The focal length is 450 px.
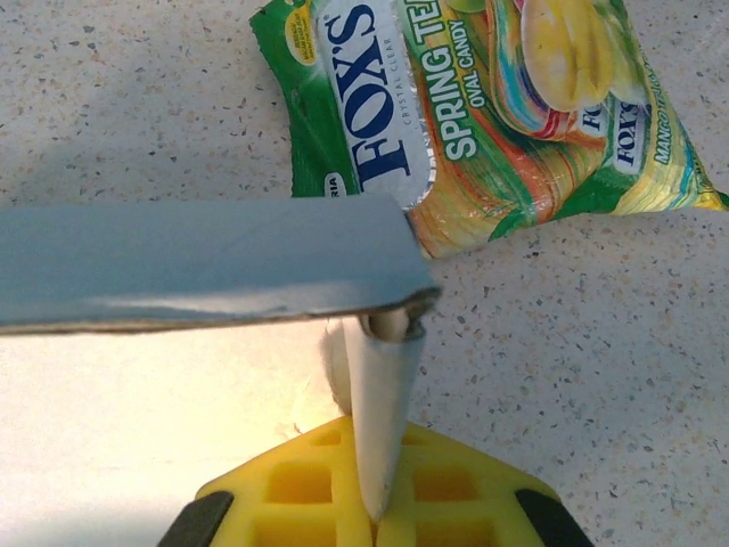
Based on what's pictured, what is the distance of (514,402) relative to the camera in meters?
0.16

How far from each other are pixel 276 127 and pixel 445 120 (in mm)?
70

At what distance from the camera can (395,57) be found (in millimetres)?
166

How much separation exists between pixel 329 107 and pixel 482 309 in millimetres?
98

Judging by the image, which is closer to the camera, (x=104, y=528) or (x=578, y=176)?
(x=104, y=528)

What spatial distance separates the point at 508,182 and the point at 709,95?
0.498 ft

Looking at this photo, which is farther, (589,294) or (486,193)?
(589,294)

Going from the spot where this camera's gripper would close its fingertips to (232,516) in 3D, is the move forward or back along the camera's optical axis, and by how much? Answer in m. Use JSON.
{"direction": "back", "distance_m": 0.035}

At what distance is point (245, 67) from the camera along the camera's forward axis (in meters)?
0.19

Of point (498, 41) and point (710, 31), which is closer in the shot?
point (498, 41)

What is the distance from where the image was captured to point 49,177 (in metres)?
0.16

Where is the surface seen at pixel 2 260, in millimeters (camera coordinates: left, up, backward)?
(42, 2, -51)

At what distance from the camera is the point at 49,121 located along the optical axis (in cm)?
17.1

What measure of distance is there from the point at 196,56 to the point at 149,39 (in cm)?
2.1

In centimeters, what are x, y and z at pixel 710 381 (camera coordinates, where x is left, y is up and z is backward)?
(-13.5, -4.1, -17.3)

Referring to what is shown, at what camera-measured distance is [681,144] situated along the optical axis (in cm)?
16.0

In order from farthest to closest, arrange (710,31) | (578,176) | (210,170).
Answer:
(710,31) > (210,170) > (578,176)

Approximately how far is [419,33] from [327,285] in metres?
0.15

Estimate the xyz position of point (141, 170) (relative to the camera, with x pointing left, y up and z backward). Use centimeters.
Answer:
(8.6, 4.1, -17.0)

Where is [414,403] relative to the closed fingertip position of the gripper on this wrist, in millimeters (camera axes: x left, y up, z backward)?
(-15, -10, -63)

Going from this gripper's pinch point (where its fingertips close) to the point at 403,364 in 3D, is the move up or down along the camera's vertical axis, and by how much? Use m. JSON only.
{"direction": "up", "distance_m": 0.025}

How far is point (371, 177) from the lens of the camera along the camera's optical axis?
16.1cm

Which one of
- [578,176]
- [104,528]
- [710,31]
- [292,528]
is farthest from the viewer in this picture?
[710,31]

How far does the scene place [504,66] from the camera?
160 mm

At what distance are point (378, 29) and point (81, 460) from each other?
0.581 ft

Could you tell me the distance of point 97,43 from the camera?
7.26 inches

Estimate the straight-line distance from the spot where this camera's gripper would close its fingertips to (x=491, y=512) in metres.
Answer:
0.04
